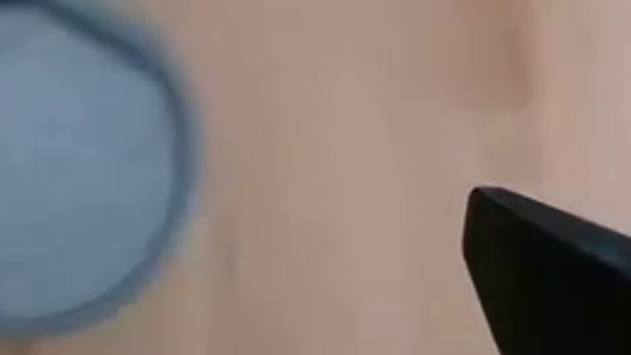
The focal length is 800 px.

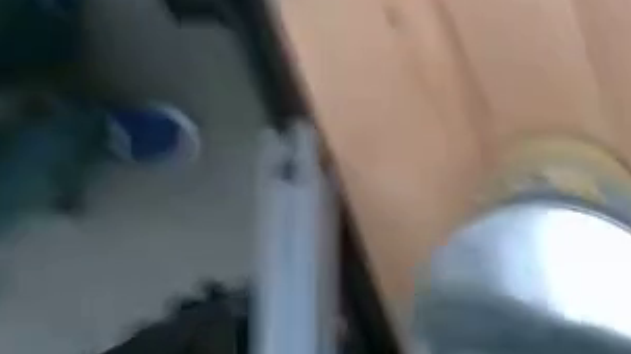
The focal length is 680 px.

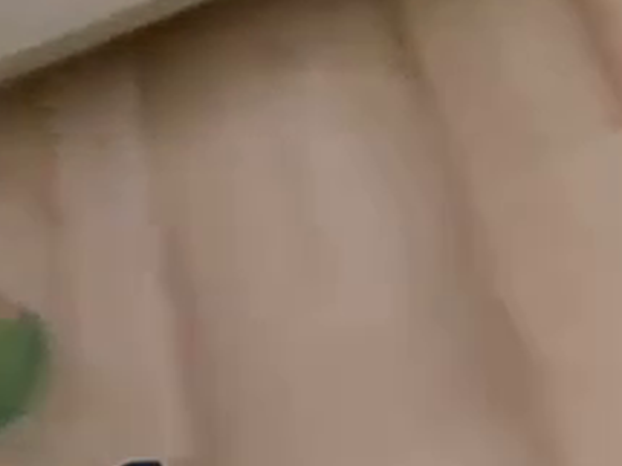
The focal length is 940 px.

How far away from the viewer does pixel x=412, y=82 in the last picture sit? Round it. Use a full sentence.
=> The photo places pixel x=412, y=82 in the last picture at a depth of 17 inches.
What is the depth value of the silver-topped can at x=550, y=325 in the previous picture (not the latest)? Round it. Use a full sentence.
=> The z-distance from the camera to the silver-topped can at x=550, y=325 in the previous picture (not the latest) is 6 inches.
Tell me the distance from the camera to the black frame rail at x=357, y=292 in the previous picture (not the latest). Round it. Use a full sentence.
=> Seen from the camera, the black frame rail at x=357, y=292 in the previous picture (not the latest) lies at a depth of 11 inches.
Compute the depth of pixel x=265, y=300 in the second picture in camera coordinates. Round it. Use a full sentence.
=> Measured from the camera, pixel x=265, y=300 in the second picture is 9 inches away.
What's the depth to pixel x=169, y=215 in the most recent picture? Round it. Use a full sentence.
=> The distance from the camera to pixel x=169, y=215 in the most recent picture is 18 inches.
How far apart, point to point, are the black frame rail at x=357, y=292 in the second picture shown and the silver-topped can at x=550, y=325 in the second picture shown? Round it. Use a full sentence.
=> The real-world distance between the black frame rail at x=357, y=292 in the second picture shown and the silver-topped can at x=550, y=325 in the second picture shown is approximately 5 inches.
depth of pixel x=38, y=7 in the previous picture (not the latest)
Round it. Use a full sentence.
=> From where the picture was taken, pixel x=38, y=7 in the previous picture (not the latest) is about 12 inches away.
